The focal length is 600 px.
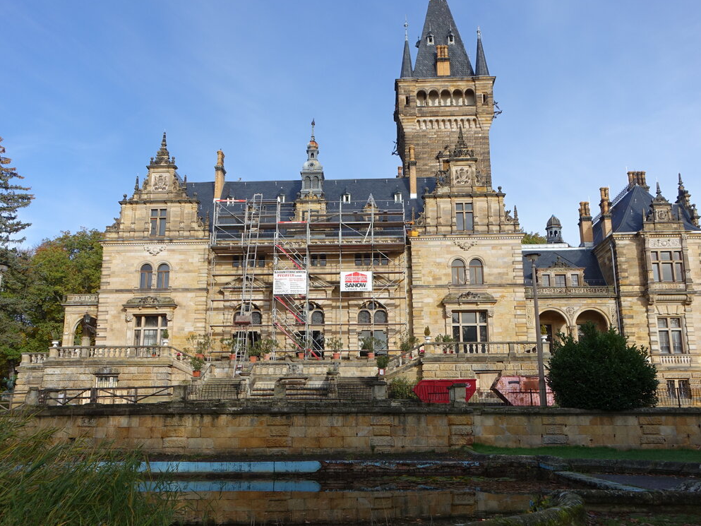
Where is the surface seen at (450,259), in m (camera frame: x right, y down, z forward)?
(6.34, -0.22, 37.94)

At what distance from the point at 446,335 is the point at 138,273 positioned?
64.7 ft

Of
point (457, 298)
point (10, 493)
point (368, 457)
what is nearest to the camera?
point (10, 493)

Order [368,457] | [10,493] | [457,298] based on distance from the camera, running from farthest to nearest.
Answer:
1. [457,298]
2. [368,457]
3. [10,493]

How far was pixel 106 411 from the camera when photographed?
19.2 m

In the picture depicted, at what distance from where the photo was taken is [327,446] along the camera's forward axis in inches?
730

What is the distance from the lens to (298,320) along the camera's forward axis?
3830cm

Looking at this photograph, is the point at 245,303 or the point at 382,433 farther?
the point at 245,303

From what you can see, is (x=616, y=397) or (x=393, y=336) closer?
(x=616, y=397)

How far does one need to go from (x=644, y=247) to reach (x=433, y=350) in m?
16.4

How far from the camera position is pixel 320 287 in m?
38.7

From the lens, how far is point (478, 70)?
54.0 metres

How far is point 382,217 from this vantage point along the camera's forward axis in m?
41.5

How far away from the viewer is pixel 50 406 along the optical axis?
1805 centimetres

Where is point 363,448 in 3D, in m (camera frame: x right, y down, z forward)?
(0.42, 5.78, 18.46)

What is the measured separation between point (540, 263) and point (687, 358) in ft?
37.4

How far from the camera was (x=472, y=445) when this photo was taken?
60.6 feet

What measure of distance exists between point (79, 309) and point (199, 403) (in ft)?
65.6

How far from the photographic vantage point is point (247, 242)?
1514 inches

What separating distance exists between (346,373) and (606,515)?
23187 millimetres

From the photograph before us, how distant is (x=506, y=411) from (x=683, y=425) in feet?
18.2

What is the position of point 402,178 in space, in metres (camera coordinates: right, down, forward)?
(4.02, -6.45, 45.99)

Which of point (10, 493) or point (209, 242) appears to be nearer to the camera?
point (10, 493)
